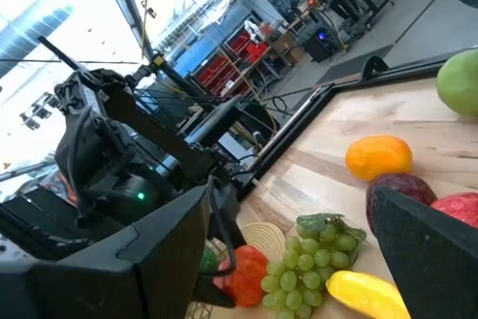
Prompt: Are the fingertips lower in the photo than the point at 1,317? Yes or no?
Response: No.

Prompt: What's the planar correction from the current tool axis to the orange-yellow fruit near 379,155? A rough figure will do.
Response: The alignment correction needed for the orange-yellow fruit near 379,155 in the gripper's own frame is 13 cm right and 8 cm down.

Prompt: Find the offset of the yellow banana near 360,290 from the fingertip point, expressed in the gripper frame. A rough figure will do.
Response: Should be 7 cm right, 15 cm down and 11 cm forward.

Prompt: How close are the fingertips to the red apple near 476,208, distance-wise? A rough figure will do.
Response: Close to 15 cm.

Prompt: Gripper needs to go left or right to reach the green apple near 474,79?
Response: Right, as far as I can tell.

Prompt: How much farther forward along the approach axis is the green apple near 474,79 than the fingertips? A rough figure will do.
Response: 24 cm from the fingertips.

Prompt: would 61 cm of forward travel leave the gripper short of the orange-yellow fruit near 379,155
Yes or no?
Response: no

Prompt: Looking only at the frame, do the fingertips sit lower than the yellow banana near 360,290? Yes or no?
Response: No.

